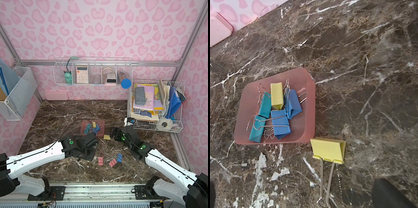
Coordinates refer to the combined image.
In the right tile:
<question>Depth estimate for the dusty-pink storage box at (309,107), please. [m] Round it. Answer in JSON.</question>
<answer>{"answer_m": 0.30}</answer>
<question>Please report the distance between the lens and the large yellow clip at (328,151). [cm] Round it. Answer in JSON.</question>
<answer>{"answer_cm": 28}</answer>
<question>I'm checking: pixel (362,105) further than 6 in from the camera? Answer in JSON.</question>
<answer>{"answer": true}</answer>
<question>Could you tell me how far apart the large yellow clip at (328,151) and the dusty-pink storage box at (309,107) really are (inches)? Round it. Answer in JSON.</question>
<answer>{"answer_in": 3}</answer>
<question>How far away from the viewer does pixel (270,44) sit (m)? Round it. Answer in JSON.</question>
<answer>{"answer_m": 0.47}</answer>
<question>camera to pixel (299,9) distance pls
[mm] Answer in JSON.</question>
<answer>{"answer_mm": 454}</answer>
